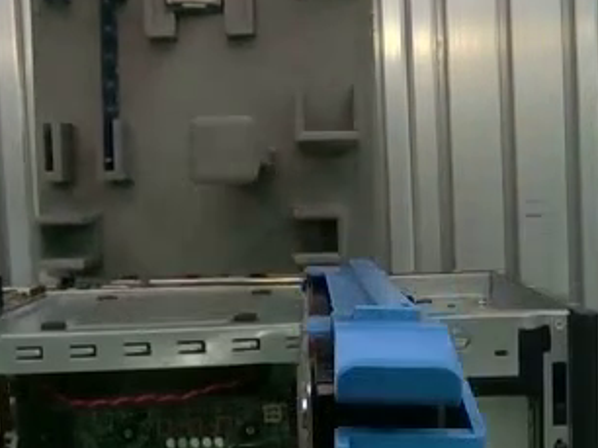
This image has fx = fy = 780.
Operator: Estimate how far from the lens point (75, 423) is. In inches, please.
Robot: approx. 18.8 in
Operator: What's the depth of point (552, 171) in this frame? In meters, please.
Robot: approx. 0.480 m
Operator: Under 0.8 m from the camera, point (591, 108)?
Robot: yes
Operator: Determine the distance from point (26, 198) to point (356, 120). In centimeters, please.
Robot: approx. 21.2 cm
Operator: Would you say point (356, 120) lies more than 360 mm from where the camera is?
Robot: yes
